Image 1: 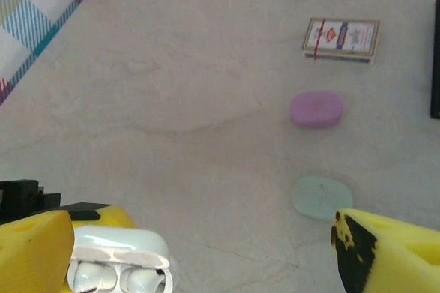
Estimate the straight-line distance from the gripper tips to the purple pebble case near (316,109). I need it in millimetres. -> 291 millimetres
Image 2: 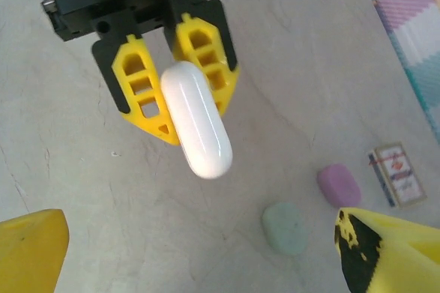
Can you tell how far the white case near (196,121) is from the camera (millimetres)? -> 132 millimetres
